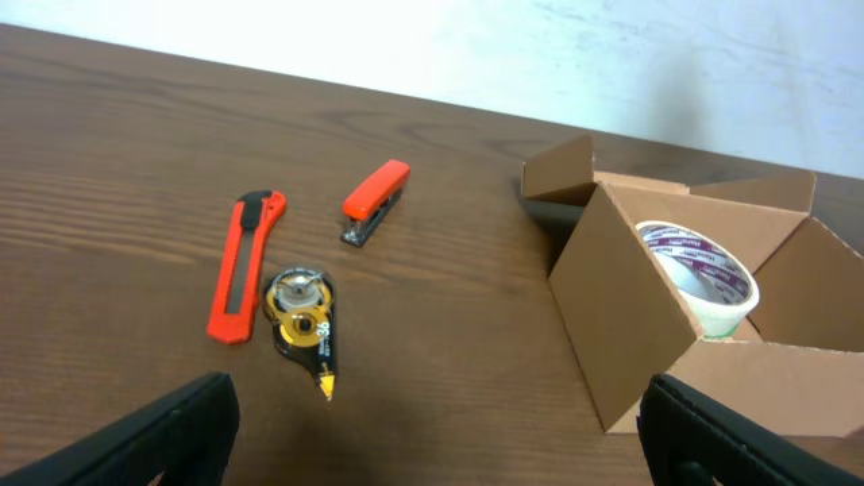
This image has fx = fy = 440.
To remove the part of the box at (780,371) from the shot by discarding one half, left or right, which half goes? Right.
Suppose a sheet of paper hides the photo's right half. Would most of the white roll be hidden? Yes.
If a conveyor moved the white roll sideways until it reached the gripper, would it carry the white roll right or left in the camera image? Left.
